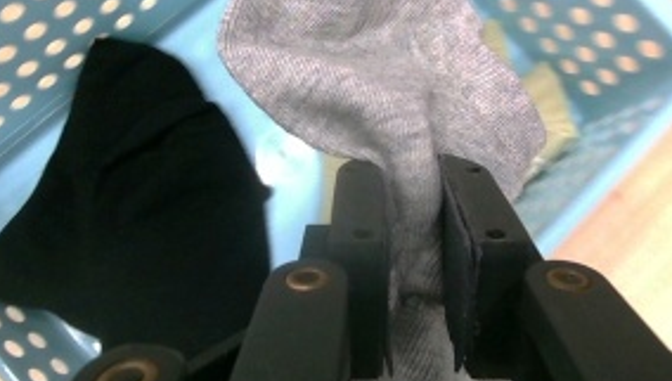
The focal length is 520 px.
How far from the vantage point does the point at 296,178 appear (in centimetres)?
26.1

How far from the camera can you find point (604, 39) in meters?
0.223

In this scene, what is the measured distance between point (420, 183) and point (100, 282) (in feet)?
0.649

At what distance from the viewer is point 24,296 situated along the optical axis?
23.0 cm

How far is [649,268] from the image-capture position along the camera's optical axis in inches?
10.49

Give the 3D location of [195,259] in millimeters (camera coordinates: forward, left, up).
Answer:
(248, 66, -32)

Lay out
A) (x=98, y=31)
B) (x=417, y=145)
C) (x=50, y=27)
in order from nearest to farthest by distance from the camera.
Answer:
(x=417, y=145) → (x=50, y=27) → (x=98, y=31)

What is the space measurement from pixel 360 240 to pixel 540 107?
211mm

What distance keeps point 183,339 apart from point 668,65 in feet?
0.801

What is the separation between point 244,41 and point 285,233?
16.3 centimetres

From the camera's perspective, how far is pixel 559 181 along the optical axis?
217 mm

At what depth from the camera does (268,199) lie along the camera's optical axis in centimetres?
25.9

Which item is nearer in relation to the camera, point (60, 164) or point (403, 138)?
point (403, 138)

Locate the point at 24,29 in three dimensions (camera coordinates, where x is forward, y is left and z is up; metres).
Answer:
(0.212, 0.127, 0.066)

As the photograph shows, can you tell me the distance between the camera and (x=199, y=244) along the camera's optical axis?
0.248 metres

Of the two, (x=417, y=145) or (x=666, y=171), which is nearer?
(x=417, y=145)

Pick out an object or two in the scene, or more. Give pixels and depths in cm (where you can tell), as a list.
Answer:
- black sock [131,202]: 24.4 cm
- grey sock [391,84]

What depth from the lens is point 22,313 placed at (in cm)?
23.5
